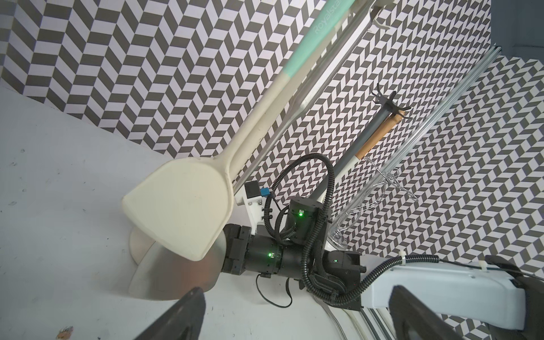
What is the fingertip distance to the mint-handled spatula seen at (x=178, y=206)?
(A) 7.3 cm
(B) 16.0 cm
(C) 34.7 cm
(D) 3.4 cm
-> B
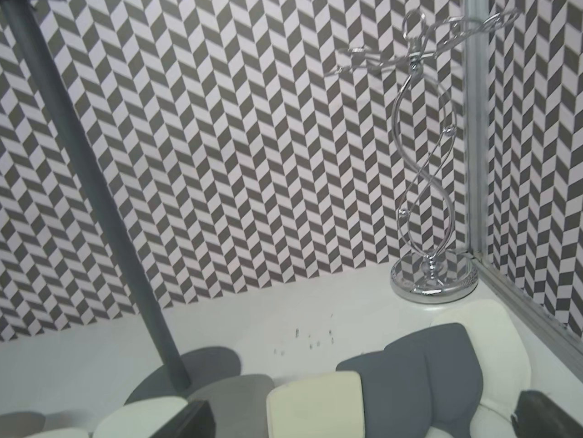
What is the fingertip distance to the spatula seen at (x=396, y=395)?
(A) 93.4 cm
(B) 57.2 cm
(C) 21.4 cm
(D) 35.0 cm
-> C
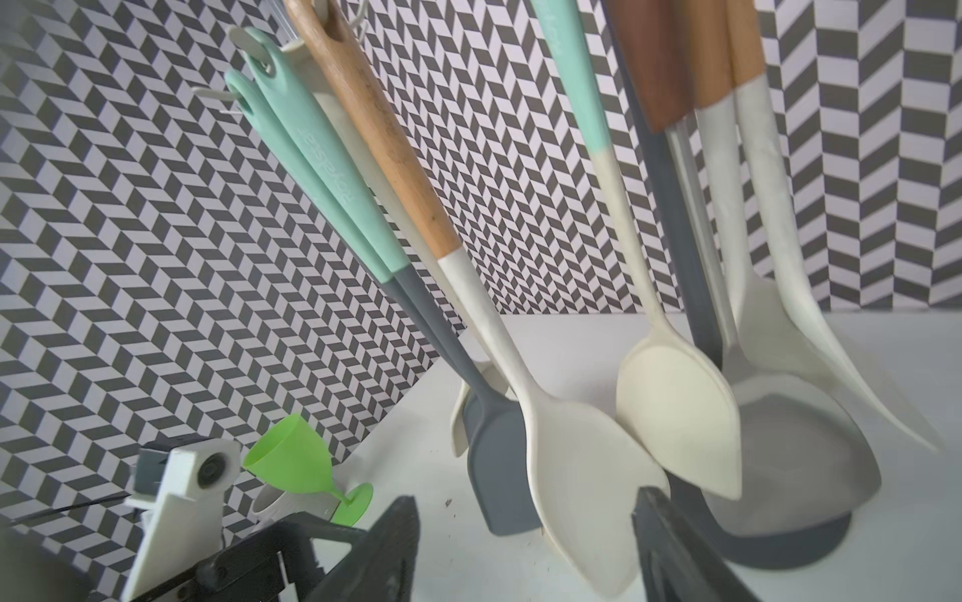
What is the fingertip distance to the spatula seen at (x=676, y=402)?
(A) 25.2 cm
(B) 15.0 cm
(C) 8.9 cm
(D) 42.3 cm
-> B
